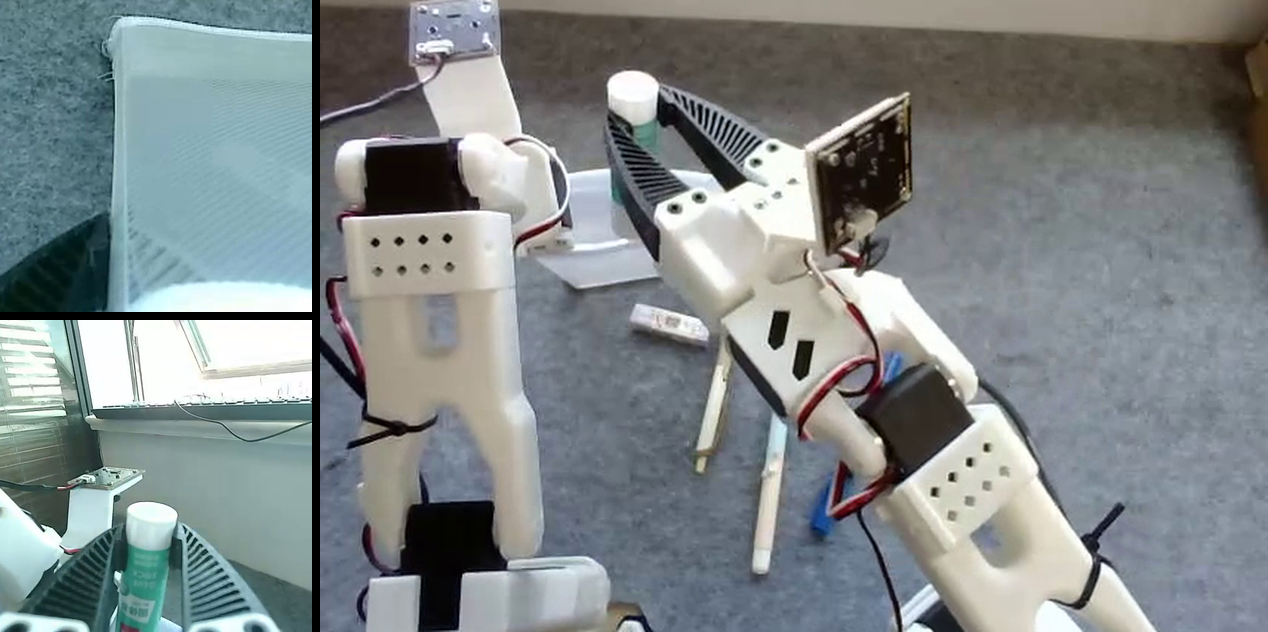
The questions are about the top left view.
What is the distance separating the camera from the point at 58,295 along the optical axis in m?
0.11

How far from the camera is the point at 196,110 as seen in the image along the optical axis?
0.26 meters

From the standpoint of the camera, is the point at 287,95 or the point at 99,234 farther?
the point at 287,95

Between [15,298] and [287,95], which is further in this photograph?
[287,95]

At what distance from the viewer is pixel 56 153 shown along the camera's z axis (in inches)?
10.56

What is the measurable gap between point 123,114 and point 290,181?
77mm

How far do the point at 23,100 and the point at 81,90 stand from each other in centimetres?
2.7

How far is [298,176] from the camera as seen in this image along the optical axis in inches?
10.22

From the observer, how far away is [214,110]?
25.9 centimetres

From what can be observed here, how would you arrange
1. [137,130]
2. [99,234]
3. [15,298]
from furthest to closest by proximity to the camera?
[137,130], [99,234], [15,298]

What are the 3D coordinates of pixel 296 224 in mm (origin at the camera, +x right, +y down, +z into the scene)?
(59, 29, 257)

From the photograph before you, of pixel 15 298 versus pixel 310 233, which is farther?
pixel 310 233

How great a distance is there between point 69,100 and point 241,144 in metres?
0.08

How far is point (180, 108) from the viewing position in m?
0.26

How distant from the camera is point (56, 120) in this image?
0.876 feet

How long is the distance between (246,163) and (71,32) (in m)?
0.10

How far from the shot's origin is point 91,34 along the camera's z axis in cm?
26.4

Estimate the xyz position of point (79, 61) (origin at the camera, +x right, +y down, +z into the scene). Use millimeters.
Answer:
(-34, -42, 265)

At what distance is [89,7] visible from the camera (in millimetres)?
263

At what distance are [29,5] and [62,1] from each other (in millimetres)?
15

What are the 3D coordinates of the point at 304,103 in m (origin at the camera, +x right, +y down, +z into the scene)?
(0.064, -0.023, 0.261)

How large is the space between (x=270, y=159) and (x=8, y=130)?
0.12 metres

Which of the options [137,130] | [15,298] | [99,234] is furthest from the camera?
[137,130]
